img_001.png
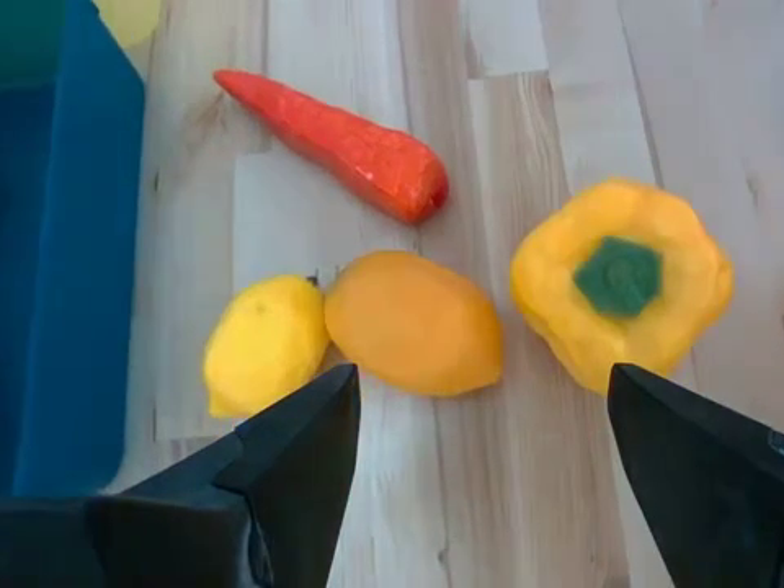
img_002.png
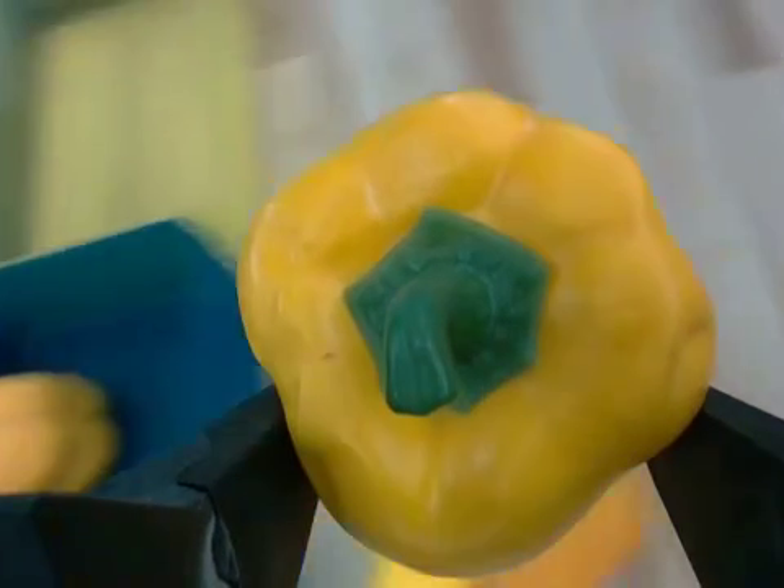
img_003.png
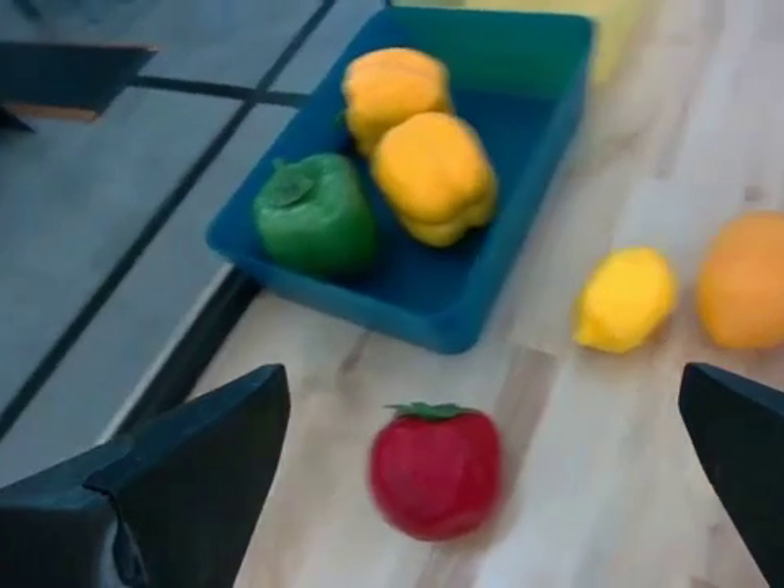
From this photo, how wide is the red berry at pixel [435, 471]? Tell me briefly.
Maybe 6.2 cm.

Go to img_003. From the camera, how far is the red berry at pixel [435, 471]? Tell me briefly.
I'd estimate 23.5 cm.

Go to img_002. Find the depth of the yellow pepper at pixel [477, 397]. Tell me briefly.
About 6.8 cm from the camera.

